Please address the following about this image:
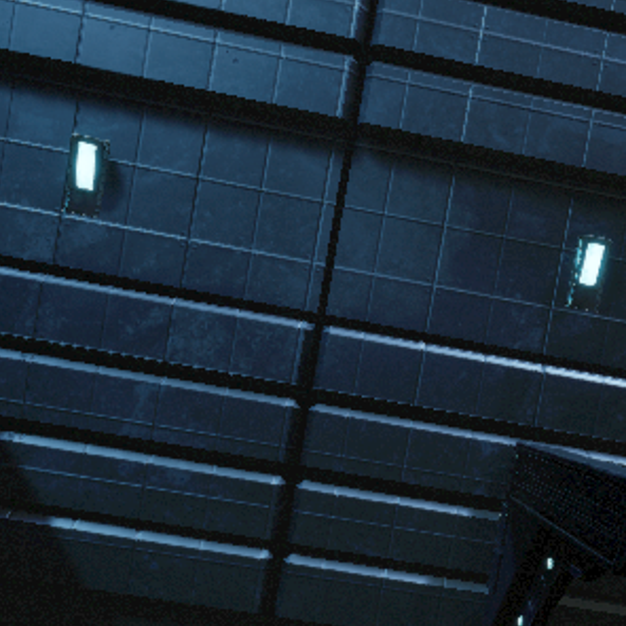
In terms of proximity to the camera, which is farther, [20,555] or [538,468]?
[20,555]

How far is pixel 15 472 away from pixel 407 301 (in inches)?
200

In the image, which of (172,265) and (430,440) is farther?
(172,265)

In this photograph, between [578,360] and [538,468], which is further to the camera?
[578,360]

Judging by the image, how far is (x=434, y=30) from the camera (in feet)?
28.1

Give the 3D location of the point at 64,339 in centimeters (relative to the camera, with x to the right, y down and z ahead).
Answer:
(-284, 39, 838)

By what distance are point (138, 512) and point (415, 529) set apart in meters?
3.32

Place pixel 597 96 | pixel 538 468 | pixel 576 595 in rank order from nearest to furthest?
pixel 538 468, pixel 576 595, pixel 597 96

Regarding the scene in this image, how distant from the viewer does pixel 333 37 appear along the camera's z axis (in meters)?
8.63

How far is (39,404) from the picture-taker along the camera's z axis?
27.3 ft

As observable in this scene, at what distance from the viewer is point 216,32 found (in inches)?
342

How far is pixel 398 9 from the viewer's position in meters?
8.60

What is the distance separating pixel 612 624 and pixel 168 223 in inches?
290

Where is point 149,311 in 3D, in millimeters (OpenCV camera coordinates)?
(-1872, 63, 8360)

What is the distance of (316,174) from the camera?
8654 millimetres

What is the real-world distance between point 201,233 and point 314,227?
1345 millimetres

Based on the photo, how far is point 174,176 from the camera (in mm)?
8744

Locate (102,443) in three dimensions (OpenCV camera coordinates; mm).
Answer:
(-2509, 1636, 8424)

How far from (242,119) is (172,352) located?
2.91 meters

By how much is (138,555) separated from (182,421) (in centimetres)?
169

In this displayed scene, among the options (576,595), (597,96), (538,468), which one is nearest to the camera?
(538,468)

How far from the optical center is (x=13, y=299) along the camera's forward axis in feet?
27.8

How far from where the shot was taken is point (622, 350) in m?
8.17
